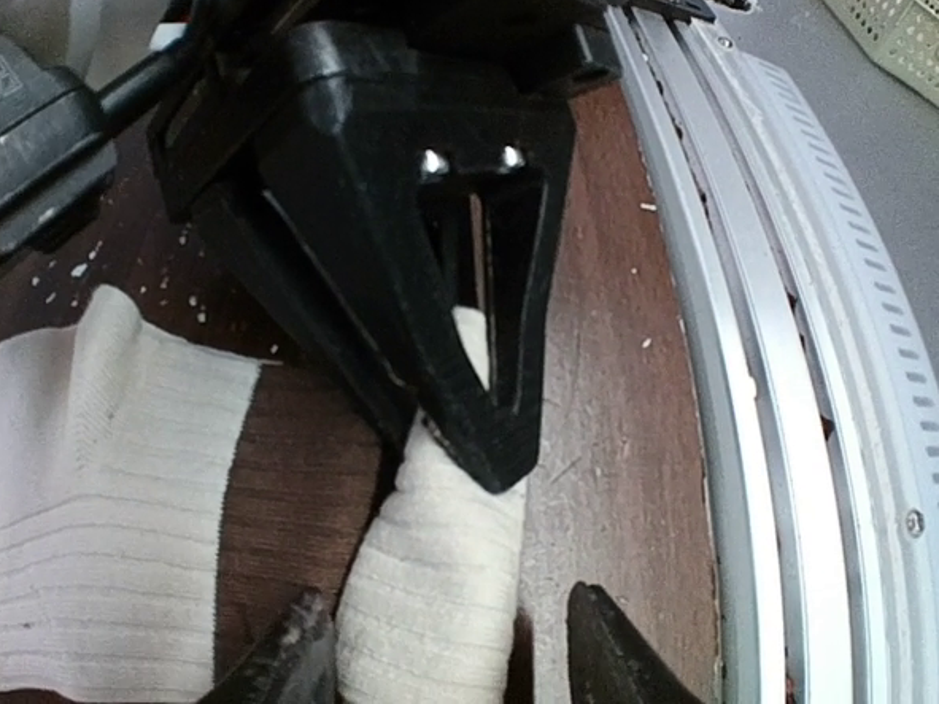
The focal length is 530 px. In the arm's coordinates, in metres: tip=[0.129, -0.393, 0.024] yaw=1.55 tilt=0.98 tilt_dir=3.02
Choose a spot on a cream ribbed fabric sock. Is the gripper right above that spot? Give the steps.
Cream ribbed fabric sock: pixel (75, 480)
Where the gripper would land: (450, 611)
Error right in the picture ~ -0.087 m
Error up in the picture ~ 0.020 m
Picture right, in the arm's axes = (cos(yaw), sin(yaw)) = (cos(1.55), sin(1.55)) = (0.021, 1.000)
Picture up, in the arm's axes = (-sin(yaw), cos(yaw)) = (-1.000, 0.021)
Move = error right * picture right + error up * picture up = -0.087 * (0.021, 1.000) + 0.020 * (-1.000, 0.021) = (-0.022, -0.087) m
Target = tip + move = (0.129, -0.393) + (-0.022, -0.087) = (0.107, -0.480) m
Length of the move = sqrt((-0.022)**2 + (-0.087)**2) = 0.090 m
Lined up (within 0.02 m)? 0.090 >= 0.02, so no
